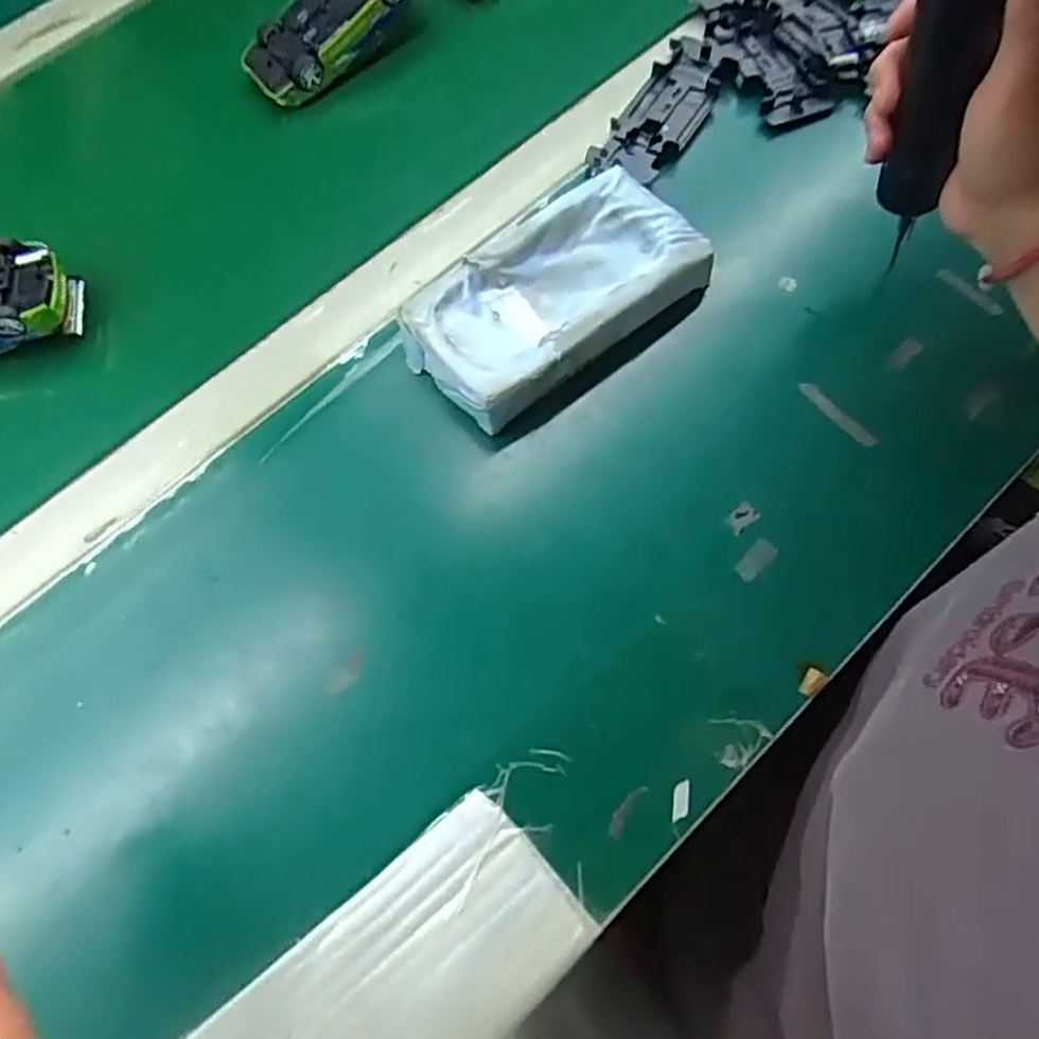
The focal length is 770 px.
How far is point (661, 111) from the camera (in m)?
0.472
